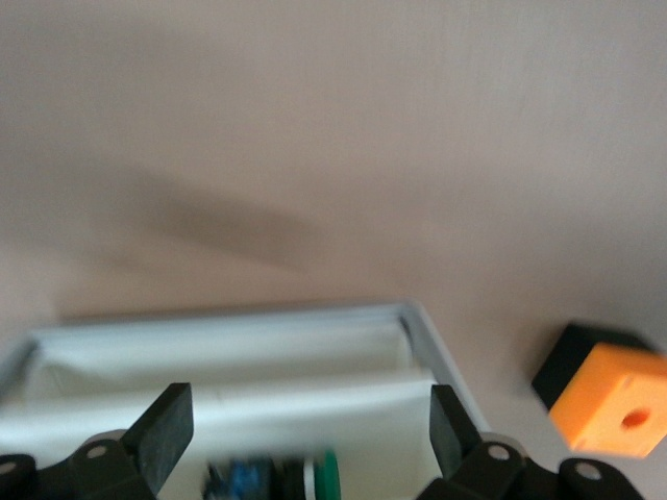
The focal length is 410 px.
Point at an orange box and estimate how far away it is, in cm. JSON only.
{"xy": [610, 410], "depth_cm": 29.3}
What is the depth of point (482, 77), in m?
0.238
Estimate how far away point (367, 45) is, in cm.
22.5
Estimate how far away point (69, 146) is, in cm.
23.5
